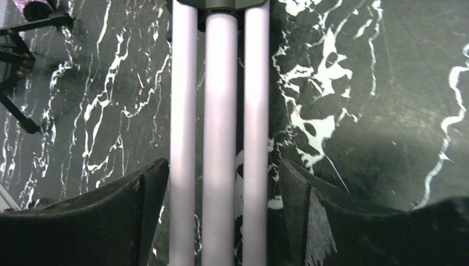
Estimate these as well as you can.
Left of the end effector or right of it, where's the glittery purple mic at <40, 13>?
Left.
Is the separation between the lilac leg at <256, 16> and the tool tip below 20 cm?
Yes.
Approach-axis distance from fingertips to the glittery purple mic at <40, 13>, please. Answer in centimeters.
25.4 cm.
